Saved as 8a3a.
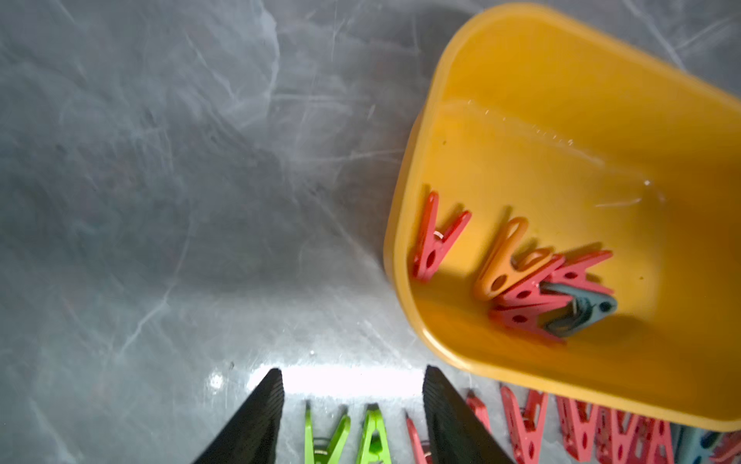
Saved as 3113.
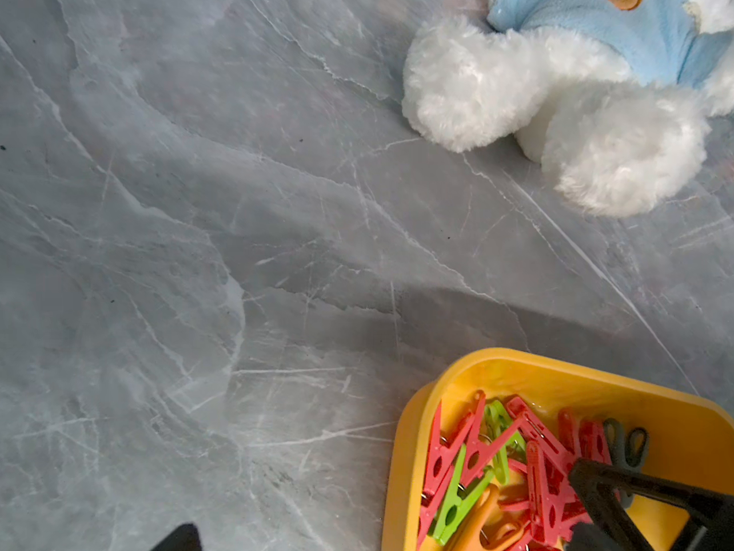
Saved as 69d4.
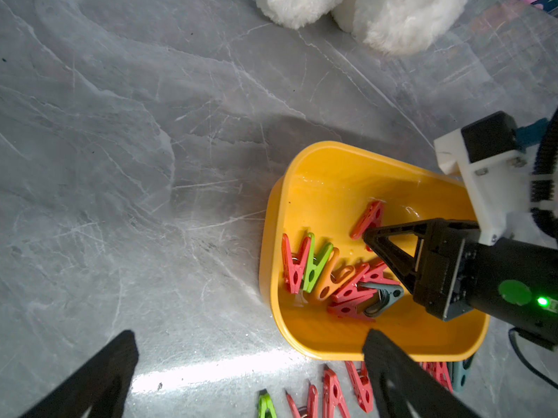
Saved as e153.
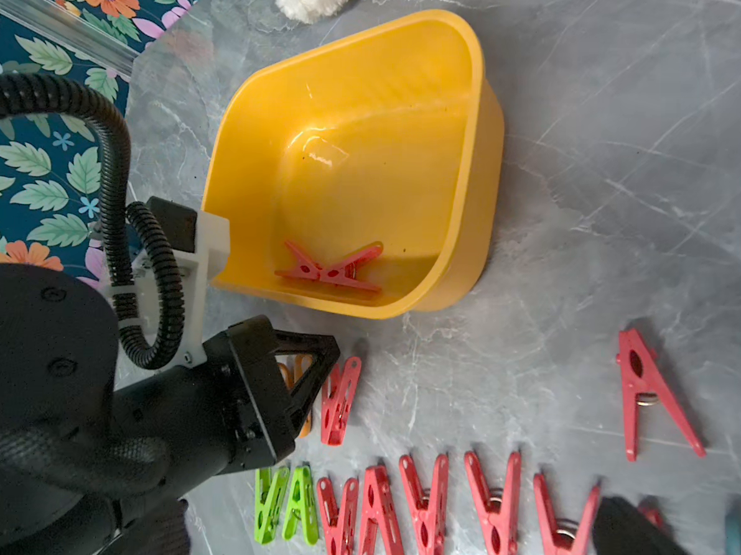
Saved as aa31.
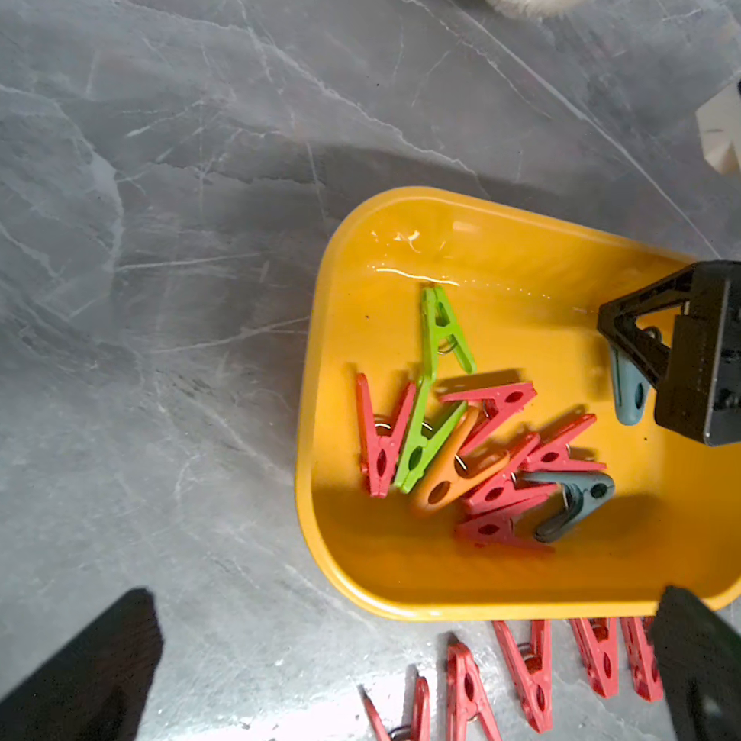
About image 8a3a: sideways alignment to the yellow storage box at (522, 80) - Right 0.097 m.
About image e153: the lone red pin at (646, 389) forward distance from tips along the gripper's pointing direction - 0.087 m.
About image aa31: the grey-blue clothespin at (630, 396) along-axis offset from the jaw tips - 0.185 m.
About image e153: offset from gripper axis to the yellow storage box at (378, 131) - Left 0.001 m, then up 0.043 m.
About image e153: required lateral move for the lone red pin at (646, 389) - Right.
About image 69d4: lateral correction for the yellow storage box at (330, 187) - Right.
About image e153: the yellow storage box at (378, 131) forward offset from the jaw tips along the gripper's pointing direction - 0.270 m.
